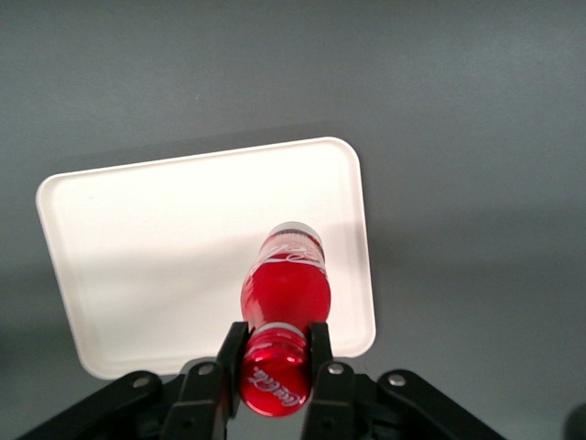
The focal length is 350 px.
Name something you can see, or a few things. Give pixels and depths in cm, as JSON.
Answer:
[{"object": "coke bottle", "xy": [285, 287], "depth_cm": 17.5}]

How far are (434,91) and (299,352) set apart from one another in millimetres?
355

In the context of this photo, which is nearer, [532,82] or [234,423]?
[532,82]

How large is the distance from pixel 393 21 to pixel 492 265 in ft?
0.985

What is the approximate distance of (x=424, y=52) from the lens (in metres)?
0.380

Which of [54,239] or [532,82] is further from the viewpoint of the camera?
[54,239]

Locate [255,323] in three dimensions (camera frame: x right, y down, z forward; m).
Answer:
(-0.019, 0.046, 0.158)

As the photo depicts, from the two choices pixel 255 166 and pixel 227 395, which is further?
pixel 255 166

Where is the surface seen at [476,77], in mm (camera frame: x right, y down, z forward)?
(196, -156, 382)

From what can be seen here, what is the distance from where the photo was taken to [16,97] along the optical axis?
0.406m

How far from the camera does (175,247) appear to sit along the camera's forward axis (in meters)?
0.428

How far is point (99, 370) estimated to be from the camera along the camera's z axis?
461 mm

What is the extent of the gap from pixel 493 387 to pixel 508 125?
1.068ft

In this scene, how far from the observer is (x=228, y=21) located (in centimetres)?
38.2

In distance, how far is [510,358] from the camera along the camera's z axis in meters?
0.439

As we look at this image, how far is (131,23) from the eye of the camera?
38.7cm

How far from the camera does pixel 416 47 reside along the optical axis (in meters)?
0.379

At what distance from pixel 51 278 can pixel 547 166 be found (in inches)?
24.09
